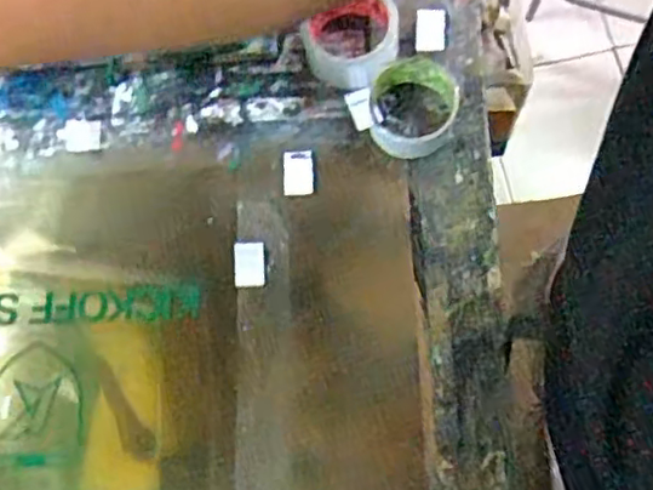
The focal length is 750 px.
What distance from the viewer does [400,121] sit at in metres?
0.728

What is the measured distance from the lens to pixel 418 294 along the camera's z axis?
69.0 centimetres

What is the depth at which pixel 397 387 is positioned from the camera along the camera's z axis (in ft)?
2.200

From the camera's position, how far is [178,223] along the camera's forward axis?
734mm

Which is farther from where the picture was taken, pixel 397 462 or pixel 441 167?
pixel 441 167

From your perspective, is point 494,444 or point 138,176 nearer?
point 494,444

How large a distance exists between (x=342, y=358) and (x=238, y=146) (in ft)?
0.773

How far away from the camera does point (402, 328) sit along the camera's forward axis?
26.88 inches

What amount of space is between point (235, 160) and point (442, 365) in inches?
11.19

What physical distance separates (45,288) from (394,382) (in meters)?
0.340

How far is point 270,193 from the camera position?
0.737 metres

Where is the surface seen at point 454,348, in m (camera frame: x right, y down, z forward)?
(0.117, 0.094, 0.676)

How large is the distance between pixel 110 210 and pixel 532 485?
46.6cm

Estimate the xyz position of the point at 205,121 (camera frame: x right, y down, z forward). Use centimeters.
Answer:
(-12.1, -12.3, 74.5)

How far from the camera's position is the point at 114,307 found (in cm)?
71.4

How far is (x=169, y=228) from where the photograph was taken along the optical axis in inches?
28.84

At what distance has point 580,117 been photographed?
1774 millimetres

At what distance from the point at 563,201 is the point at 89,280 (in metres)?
1.009

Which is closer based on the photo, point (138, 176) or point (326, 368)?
point (326, 368)

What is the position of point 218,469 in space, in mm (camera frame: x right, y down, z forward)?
(-99, 207, 688)

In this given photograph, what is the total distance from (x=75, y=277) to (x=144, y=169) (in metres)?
0.125
